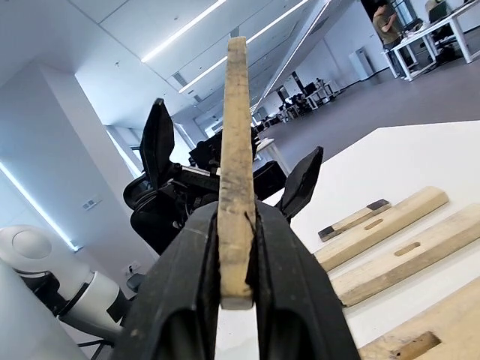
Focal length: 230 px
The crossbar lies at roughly 10 centimetres from the camera.
